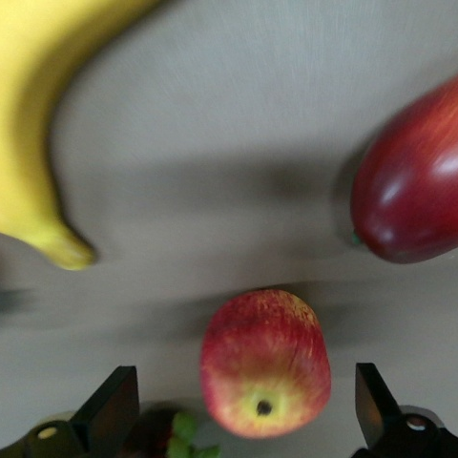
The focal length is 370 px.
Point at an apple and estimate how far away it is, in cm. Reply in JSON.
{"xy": [265, 369], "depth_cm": 17.3}
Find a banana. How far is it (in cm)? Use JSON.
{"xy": [26, 47], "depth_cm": 14.8}
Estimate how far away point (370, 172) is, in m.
0.164
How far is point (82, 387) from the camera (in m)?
0.252
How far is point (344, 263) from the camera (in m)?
0.218
